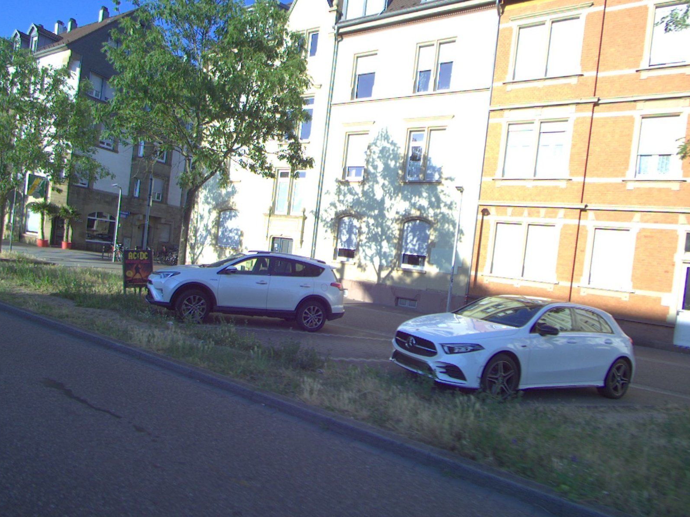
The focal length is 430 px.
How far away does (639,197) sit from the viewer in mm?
13965

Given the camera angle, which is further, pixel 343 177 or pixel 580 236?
pixel 343 177

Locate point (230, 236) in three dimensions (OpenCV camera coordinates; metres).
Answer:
(-6.30, -1.15, 23.43)

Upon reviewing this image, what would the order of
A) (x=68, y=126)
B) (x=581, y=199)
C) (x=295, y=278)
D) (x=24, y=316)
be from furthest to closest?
1. (x=68, y=126)
2. (x=581, y=199)
3. (x=295, y=278)
4. (x=24, y=316)

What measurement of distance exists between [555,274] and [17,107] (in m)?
21.6

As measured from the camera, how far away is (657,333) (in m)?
13.5

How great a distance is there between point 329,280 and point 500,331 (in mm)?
4946

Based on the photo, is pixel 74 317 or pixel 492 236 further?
pixel 492 236

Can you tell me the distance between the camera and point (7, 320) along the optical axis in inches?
273

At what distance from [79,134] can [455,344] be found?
1985 centimetres

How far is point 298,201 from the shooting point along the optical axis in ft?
69.0

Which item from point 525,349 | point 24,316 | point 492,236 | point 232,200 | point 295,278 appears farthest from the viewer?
point 232,200

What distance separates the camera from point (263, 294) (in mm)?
9320

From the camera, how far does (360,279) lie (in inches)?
745

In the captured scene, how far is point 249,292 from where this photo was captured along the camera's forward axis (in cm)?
921

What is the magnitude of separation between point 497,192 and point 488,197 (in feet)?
1.23

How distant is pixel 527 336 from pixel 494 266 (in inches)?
420

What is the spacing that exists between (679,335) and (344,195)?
13.2 m

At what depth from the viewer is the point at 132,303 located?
9.40m

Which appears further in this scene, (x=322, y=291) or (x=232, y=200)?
(x=232, y=200)

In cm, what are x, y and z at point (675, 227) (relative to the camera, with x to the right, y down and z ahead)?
(1034, -94, 1344)

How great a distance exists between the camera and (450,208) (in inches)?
673

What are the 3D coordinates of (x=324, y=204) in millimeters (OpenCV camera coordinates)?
(-963, -2423, 20130)
